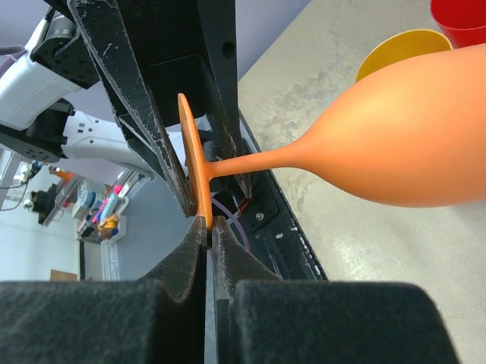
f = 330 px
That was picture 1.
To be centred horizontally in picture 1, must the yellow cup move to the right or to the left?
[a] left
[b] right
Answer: a
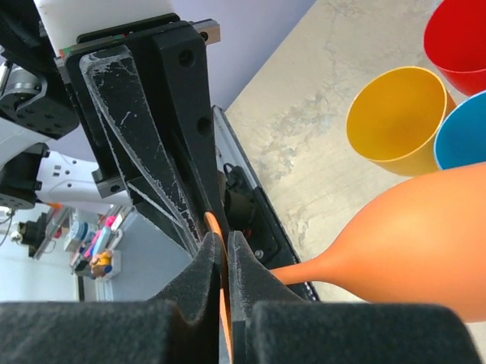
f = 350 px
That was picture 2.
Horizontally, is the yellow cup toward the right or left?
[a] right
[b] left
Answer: a
